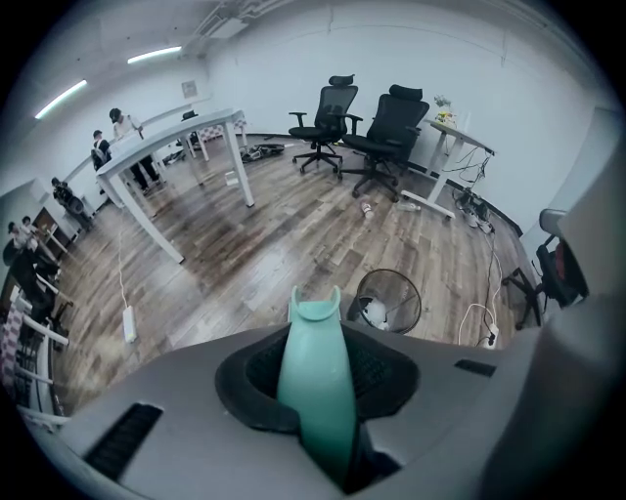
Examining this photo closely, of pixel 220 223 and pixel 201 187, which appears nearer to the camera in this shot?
pixel 220 223

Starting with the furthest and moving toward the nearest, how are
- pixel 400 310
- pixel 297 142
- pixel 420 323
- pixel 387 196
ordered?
pixel 297 142 > pixel 387 196 > pixel 420 323 > pixel 400 310

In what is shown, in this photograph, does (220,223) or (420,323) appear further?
(220,223)

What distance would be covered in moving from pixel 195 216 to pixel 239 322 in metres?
1.133

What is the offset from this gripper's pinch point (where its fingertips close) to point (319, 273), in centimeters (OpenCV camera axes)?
(2.0, 7.8, 69.7)

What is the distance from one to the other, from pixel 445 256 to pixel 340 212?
871 mm

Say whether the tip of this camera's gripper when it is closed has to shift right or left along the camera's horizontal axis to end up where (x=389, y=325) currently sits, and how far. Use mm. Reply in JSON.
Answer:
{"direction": "right", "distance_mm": 353}

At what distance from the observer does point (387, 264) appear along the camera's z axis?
844mm

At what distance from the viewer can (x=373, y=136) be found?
4.118 feet

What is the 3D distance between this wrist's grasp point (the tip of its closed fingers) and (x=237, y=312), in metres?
0.734

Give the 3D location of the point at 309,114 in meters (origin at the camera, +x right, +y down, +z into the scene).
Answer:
(-0.090, -2.645, 2.283)

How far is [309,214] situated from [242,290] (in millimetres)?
718

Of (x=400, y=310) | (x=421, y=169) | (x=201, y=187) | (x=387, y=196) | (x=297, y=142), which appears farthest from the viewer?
(x=297, y=142)

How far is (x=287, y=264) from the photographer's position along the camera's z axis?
846mm

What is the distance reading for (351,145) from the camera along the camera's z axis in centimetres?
105.9

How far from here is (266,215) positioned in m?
1.116

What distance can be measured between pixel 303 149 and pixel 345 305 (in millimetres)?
2506

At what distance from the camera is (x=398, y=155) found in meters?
0.954

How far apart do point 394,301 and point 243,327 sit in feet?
2.396

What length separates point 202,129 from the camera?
1883 mm

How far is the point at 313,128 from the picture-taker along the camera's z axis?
4.918 ft

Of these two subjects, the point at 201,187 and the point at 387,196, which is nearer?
the point at 387,196

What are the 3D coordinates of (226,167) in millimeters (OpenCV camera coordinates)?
(-1323, -1252, 1872)

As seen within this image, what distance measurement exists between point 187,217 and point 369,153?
172.9 centimetres

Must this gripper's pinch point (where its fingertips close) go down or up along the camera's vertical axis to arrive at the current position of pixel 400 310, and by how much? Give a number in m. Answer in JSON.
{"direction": "down", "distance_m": 0.206}

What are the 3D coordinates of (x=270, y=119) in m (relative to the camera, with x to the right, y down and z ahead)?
(-1.035, -3.101, 2.752)

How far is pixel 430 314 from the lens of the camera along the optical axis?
0.646 m
